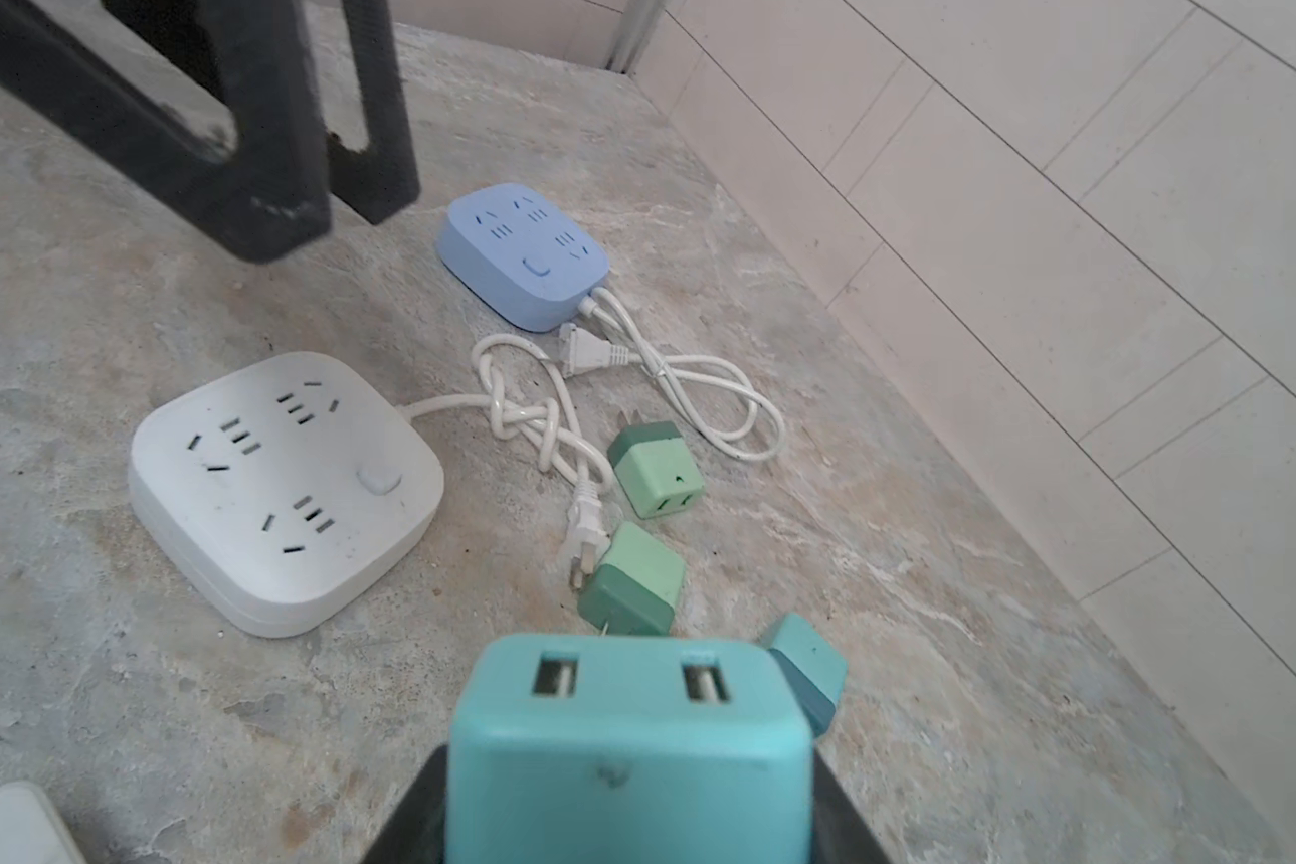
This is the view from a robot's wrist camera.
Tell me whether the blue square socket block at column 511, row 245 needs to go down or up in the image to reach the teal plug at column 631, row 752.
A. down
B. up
A
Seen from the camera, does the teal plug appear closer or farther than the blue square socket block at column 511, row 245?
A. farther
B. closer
B
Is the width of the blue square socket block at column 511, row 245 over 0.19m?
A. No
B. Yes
A
